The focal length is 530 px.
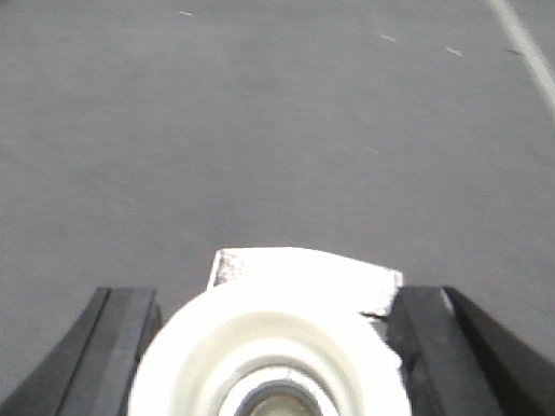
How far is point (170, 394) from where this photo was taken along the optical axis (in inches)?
3.37

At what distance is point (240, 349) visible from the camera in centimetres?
9.9

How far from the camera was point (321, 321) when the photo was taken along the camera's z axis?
9.8cm

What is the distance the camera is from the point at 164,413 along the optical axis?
0.273 ft

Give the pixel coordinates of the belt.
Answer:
(254, 101)

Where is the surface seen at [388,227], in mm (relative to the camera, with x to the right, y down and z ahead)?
(117, 21, 564)

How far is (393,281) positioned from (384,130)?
1.755ft

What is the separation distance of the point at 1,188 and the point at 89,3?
395 millimetres

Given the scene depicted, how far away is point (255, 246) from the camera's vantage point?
0.538m

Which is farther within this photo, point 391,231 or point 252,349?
point 391,231

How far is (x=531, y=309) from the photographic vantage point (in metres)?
0.502

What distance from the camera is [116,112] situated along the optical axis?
0.664 metres

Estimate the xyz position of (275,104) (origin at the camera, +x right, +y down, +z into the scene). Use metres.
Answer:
(-0.003, -0.137, 0.692)

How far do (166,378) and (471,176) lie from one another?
0.589 m

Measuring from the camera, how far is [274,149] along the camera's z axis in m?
0.634

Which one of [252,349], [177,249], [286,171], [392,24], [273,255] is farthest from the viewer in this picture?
[392,24]

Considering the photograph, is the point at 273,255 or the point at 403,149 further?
the point at 403,149

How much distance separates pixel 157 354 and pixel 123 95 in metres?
0.646
